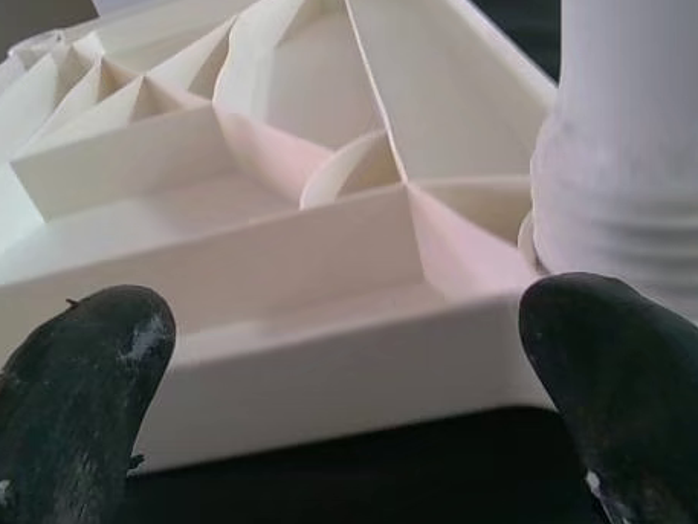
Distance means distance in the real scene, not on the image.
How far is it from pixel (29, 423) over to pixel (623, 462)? 0.066 meters
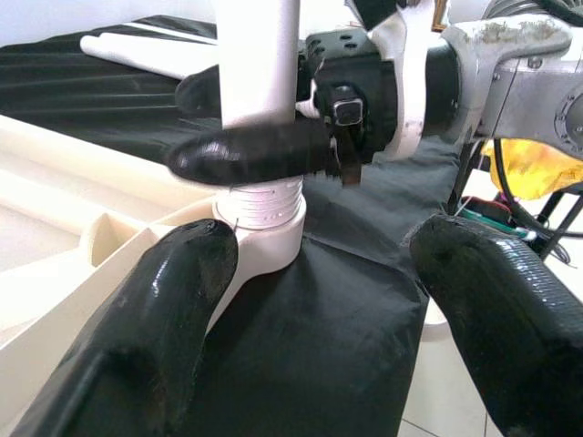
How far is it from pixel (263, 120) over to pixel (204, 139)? 0.030 meters
